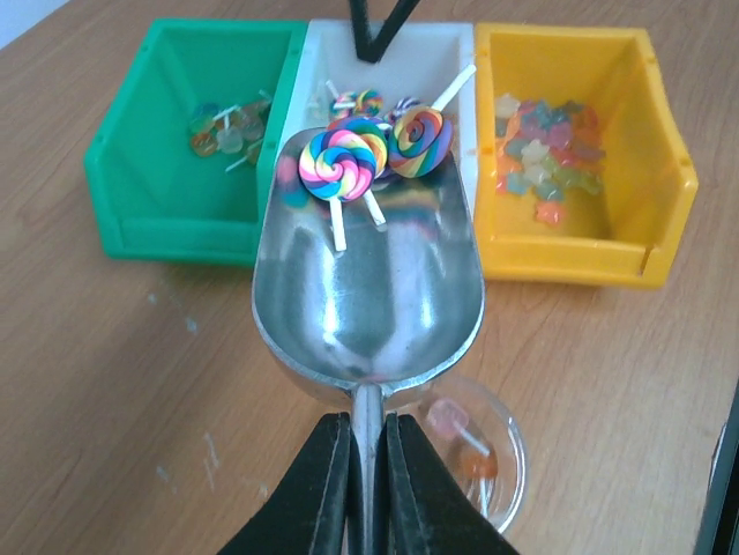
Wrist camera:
the white bin at [449, 52] camera depth = 0.33 m.
farther from lens, the metal scoop at [367, 290] or the spot at pixel [81, 483] = The spot at pixel [81, 483].
measured depth of the spot at pixel [665, 377] = 0.28 m.
range the metal scoop at [367, 290] to the spot at pixel [146, 487] = 0.23 m.
distance from the white bin at [449, 52] to the spot at pixel [81, 483] = 0.38 m.
measured depth of the spot at pixel [579, 60] = 0.33 m.
the spot at pixel [146, 487] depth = 0.27 m.
more remote of the spot at pixel [598, 524] and the spot at pixel [333, 34] = The spot at pixel [333, 34].
